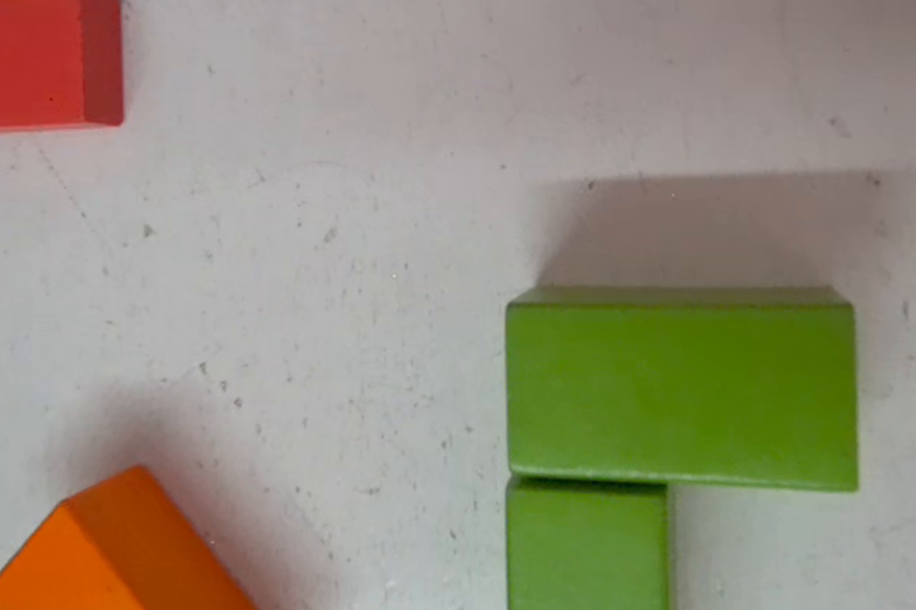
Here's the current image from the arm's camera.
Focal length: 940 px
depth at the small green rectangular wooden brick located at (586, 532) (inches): 7
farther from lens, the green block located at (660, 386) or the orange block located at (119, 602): orange block
